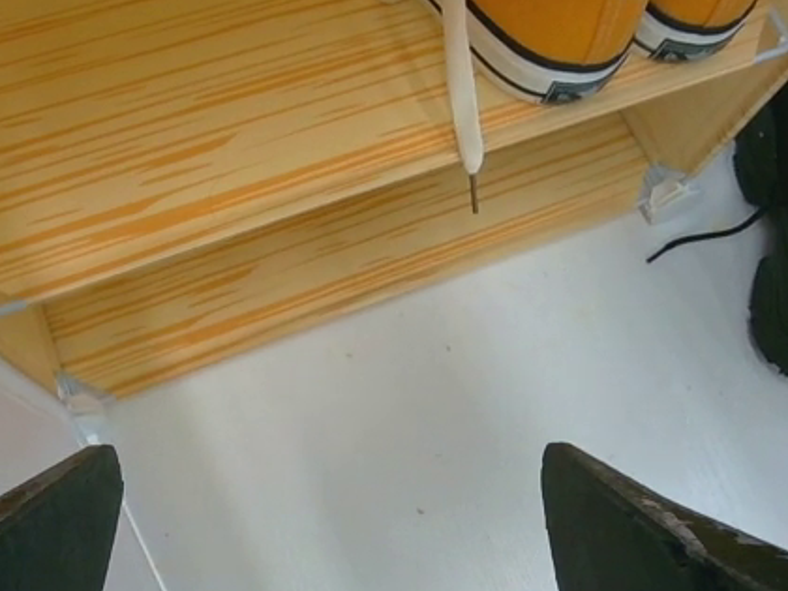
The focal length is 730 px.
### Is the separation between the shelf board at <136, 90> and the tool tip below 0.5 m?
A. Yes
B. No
A

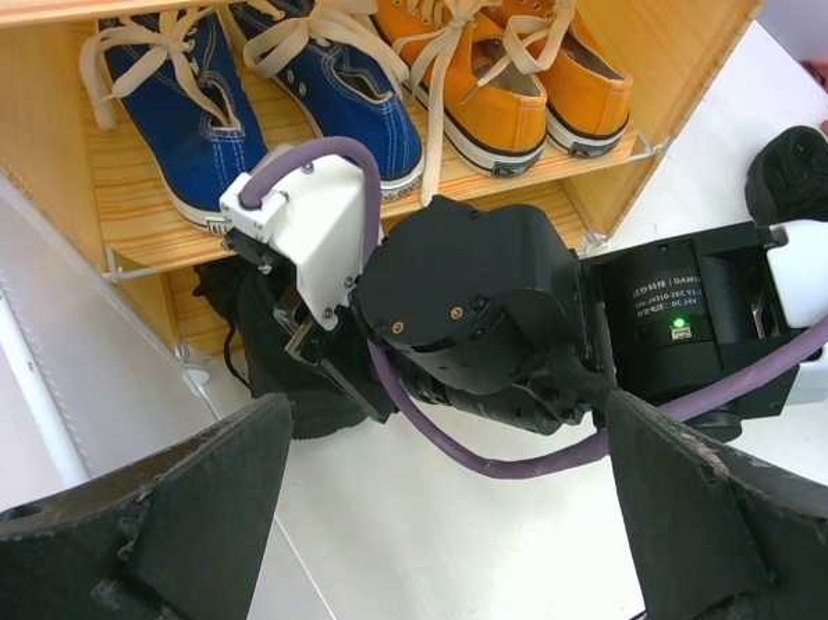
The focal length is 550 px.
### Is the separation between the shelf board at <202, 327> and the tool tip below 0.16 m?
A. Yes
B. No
B

